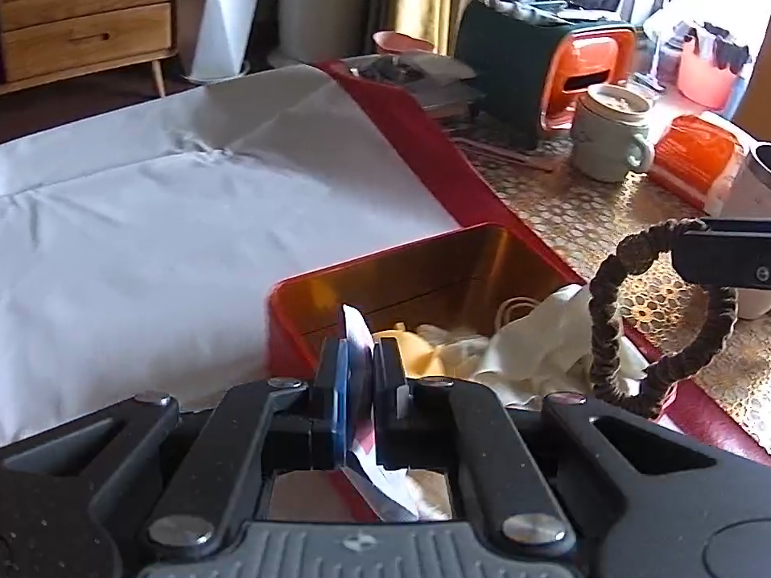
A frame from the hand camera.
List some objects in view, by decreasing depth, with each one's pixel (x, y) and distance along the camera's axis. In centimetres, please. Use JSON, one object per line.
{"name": "orange plastic packet", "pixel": [697, 159], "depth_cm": 56.3}
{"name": "ceramic mug", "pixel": [609, 130], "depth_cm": 55.7}

